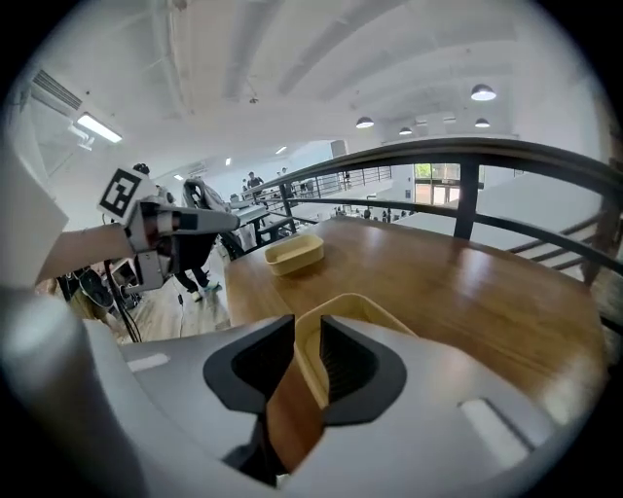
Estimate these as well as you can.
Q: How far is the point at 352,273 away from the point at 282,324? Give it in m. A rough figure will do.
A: My estimate is 0.27 m.
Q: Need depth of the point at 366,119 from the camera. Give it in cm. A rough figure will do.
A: That's 307 cm.
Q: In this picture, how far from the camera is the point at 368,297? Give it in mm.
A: Roughly 261 mm.
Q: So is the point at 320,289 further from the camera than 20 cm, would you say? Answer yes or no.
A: yes
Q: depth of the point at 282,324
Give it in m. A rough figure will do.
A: Around 0.09 m.
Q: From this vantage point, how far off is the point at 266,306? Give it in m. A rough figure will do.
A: That's 0.30 m.
